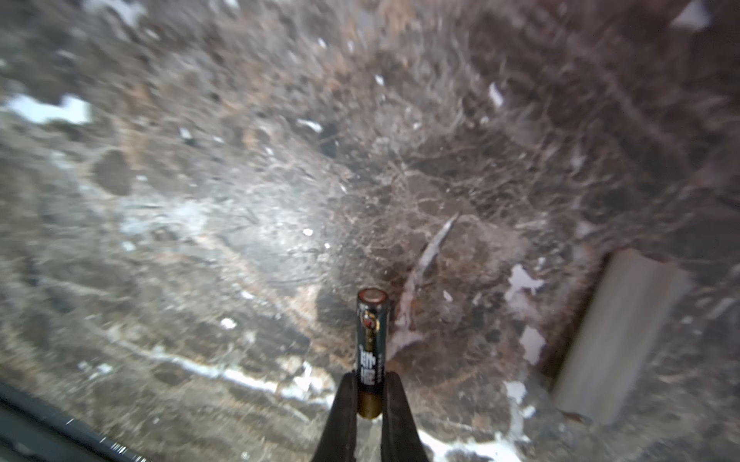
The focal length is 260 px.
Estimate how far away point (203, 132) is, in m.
0.09
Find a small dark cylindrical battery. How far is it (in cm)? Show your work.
Position in the image: (371, 297)
Edge pixels: (371, 418), (373, 288)
Apparent span = sqrt((373 - 371)**2 + (418 - 288)**2) = 130 px
Real span ~ 4.2 cm
Distance = focal length * real span / apparent span = 260 * 4.2 / 130 = 8.4 cm
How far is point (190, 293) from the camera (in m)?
0.11
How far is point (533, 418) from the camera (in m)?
0.11
